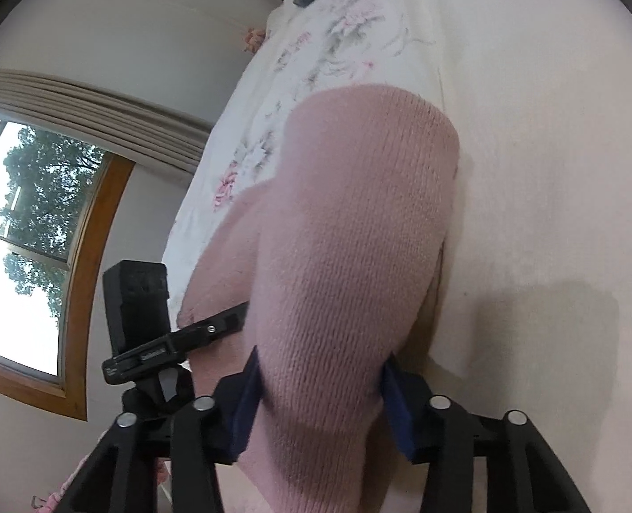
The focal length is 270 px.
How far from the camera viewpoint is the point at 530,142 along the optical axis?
0.115m

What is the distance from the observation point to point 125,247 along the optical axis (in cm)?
112.8

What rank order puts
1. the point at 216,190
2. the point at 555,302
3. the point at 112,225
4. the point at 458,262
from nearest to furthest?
1. the point at 555,302
2. the point at 458,262
3. the point at 216,190
4. the point at 112,225

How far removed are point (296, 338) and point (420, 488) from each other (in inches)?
4.42

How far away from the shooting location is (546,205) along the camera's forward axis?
10.2 centimetres

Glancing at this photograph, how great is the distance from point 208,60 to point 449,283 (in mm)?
1777

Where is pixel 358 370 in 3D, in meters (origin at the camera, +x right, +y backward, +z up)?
(0.016, -0.097, -0.043)

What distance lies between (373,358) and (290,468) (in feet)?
0.205

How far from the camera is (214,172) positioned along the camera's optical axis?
0.650 m

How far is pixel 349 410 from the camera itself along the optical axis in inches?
3.75

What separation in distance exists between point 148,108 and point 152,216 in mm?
574

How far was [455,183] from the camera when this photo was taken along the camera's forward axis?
154 mm

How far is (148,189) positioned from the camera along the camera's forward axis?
1162 millimetres

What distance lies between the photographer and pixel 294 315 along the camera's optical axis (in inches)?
3.97

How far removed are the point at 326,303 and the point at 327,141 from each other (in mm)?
73

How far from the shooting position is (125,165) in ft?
3.510

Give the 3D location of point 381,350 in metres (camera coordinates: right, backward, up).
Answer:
(0.026, -0.101, -0.037)

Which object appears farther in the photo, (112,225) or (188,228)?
(112,225)

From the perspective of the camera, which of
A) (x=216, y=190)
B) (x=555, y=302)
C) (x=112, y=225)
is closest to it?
(x=555, y=302)

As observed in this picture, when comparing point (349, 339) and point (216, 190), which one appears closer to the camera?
point (349, 339)

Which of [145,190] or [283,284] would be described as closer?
[283,284]

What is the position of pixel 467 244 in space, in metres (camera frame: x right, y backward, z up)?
(0.084, -0.136, 0.008)

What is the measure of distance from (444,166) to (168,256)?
2.526ft
